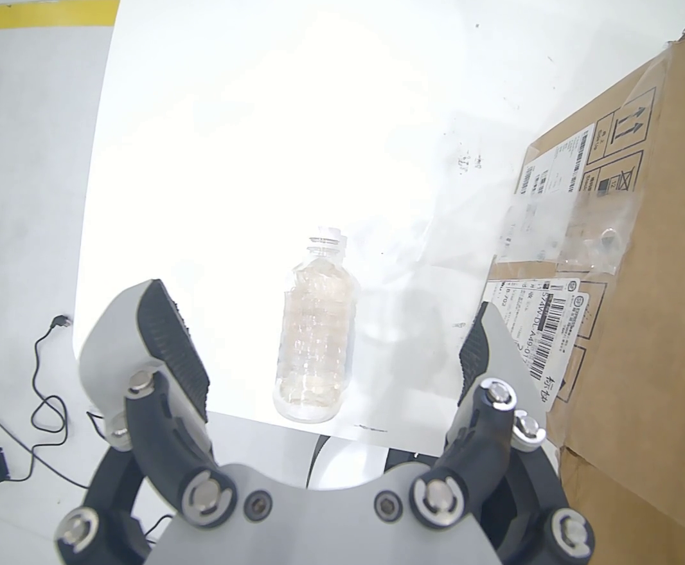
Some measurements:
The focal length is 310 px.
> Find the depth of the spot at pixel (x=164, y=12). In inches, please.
12.3
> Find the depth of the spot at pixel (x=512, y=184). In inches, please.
12.6
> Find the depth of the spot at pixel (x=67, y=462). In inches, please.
37.6
